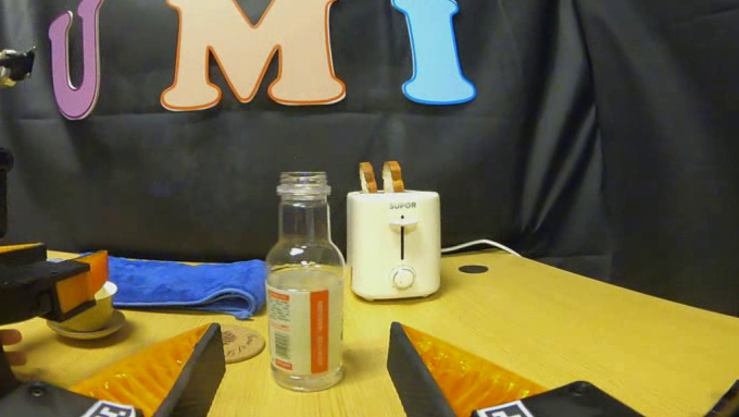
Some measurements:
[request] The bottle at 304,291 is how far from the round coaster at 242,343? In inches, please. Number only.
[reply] 7.2
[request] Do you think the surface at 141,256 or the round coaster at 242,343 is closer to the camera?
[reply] round coaster at 242,343
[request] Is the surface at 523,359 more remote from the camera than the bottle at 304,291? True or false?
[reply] True.
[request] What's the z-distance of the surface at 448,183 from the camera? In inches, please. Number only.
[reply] 29.8
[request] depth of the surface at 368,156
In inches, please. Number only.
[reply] 28.7
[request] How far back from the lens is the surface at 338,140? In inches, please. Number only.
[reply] 27.9
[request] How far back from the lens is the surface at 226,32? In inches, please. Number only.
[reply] 24.1
